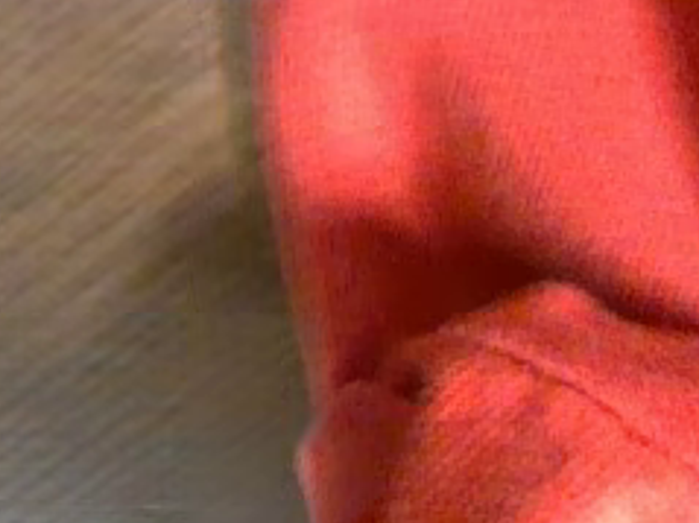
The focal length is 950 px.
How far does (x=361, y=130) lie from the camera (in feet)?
0.315

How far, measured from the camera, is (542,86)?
98 millimetres

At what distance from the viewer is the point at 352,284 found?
9.7 centimetres

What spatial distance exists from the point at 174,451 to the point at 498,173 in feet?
0.145

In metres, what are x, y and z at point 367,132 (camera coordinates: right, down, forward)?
(0.002, -0.013, 0.096)

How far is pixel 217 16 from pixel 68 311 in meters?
0.033

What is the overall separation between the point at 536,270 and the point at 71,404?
5.0 centimetres

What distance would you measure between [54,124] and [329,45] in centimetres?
2.8

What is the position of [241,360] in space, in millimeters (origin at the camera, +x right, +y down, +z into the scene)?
(-11, 10, 96)

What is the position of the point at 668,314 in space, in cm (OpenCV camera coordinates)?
(3.4, 0.6, 10.1)

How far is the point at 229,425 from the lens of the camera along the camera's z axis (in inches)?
3.82

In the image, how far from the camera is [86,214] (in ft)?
0.307

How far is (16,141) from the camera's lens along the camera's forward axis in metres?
0.092

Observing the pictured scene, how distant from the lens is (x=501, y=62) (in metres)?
0.097

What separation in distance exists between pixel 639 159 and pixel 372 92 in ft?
0.096

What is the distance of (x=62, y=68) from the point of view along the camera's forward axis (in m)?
0.091

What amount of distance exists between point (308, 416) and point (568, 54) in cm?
4.6

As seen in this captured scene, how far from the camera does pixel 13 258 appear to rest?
94 mm
